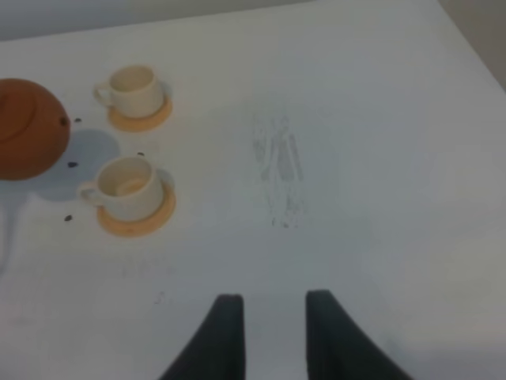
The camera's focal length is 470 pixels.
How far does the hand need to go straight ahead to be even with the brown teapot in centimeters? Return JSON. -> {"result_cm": 23.6}
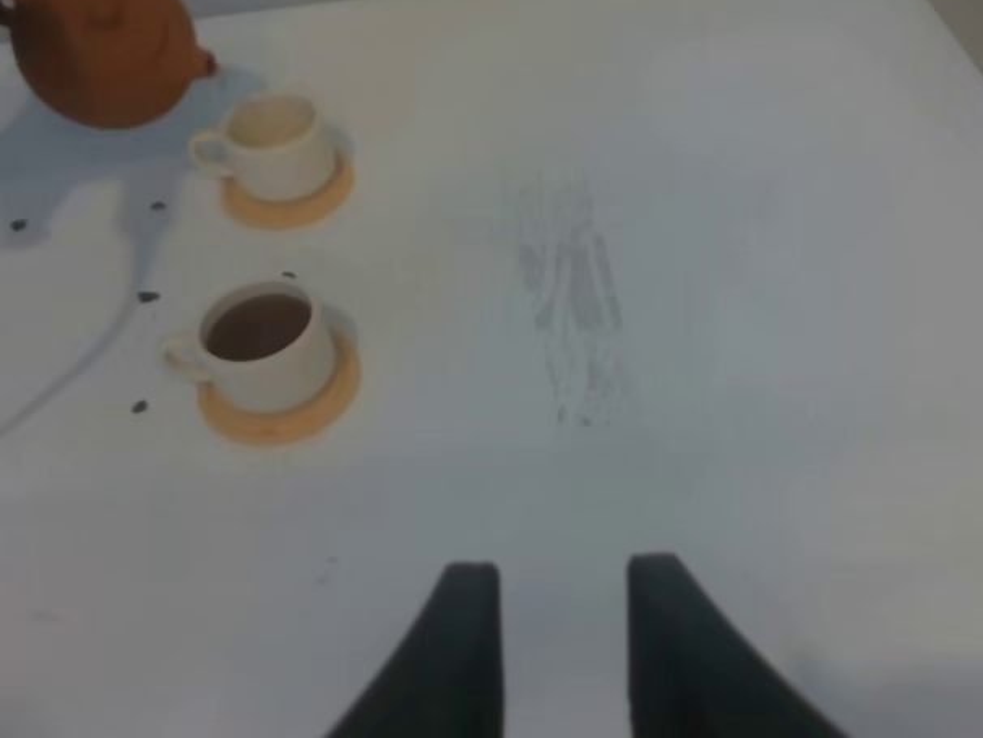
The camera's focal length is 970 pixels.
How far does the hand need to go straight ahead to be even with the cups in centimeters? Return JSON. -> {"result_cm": 29.6}
